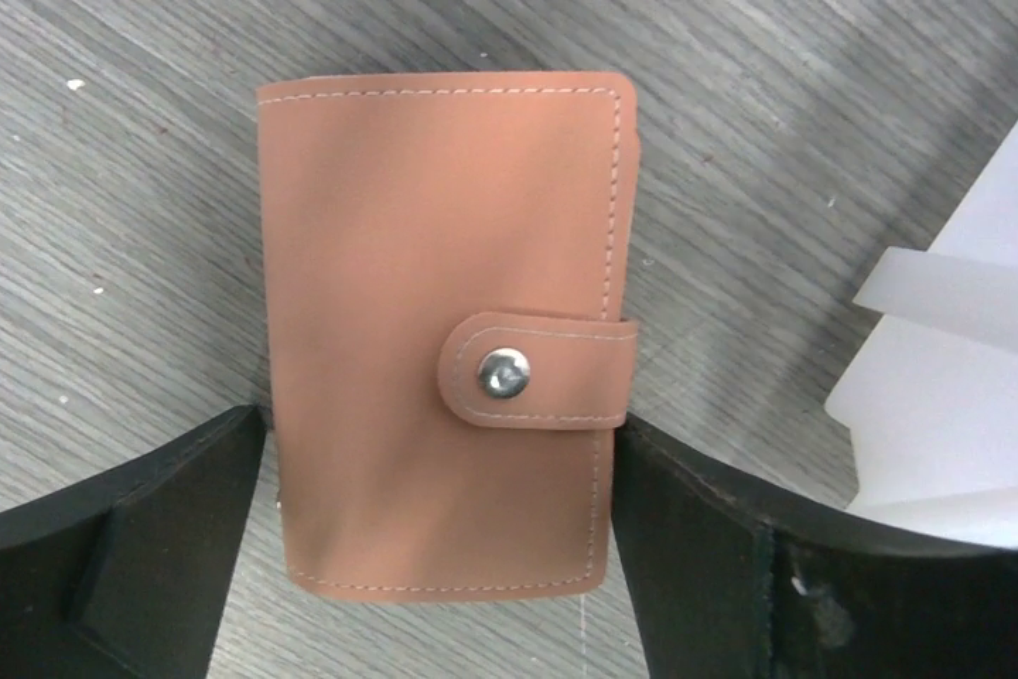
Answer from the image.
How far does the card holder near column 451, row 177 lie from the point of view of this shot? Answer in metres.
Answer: 0.107 metres
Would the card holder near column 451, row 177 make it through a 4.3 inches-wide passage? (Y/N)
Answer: Y
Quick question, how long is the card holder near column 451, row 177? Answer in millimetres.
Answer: 102 millimetres
